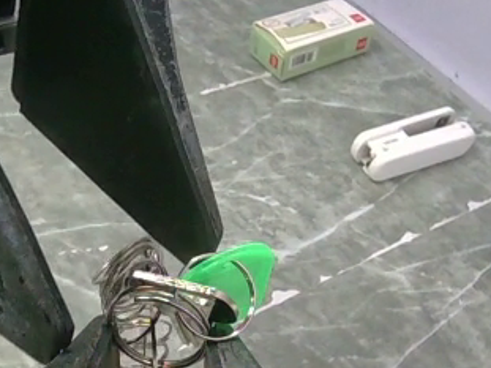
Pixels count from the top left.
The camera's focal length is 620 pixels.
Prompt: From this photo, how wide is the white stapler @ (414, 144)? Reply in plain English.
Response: Around 4.4 centimetres across.

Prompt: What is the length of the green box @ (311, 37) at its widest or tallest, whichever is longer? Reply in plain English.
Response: close to 11.8 centimetres

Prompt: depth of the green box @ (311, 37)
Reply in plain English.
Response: Somewhere near 58.2 centimetres.

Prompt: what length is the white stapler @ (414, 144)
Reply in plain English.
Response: It's 10.3 centimetres long.

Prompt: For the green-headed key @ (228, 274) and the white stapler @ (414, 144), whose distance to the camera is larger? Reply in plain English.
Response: That's the white stapler.

